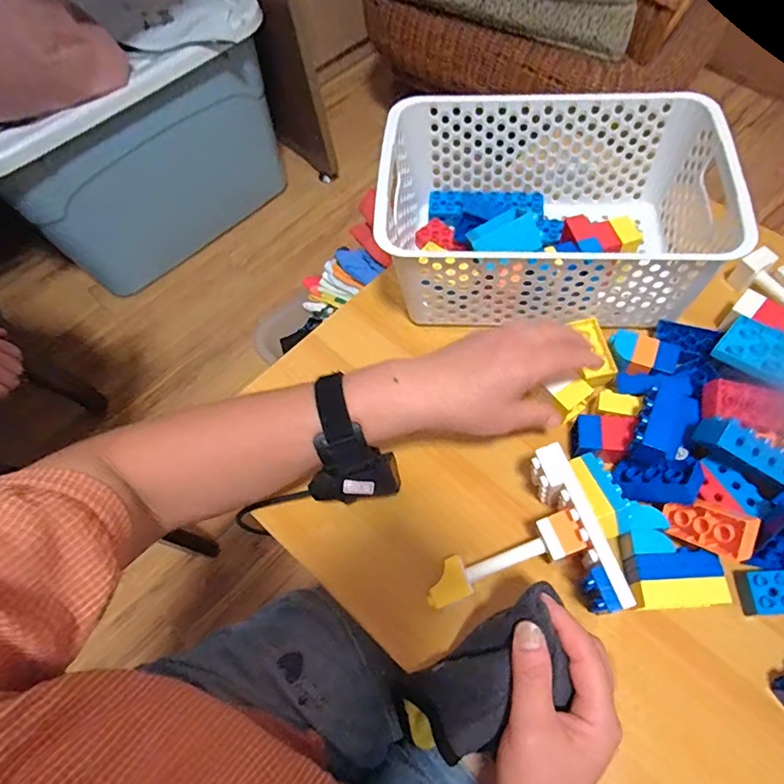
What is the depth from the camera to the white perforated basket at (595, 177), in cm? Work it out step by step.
Edge pixels: (373, 215), (753, 208)
Physical size across the line of sight ≈ 37.3 cm
Size in pixels = sqrt((753 - 373)^2 + (215 - 208)^2) = 380 px
Focal length ≈ 480 px
Distance = focal length * physical size / size in pixels = 480 * 37.3 / 380 = 47.1 cm
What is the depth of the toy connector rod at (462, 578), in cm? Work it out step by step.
Edge pixels: (427, 597), (584, 533)
Physical size across the line of sight ≈ 13.2 cm
Size in pixels = sqrt((584 - 427)^2 + (597 - 533)^2) = 170 px
Distance = focal length * physical size / size in pixels = 480 * 13.2 / 170 = 37.3 cm
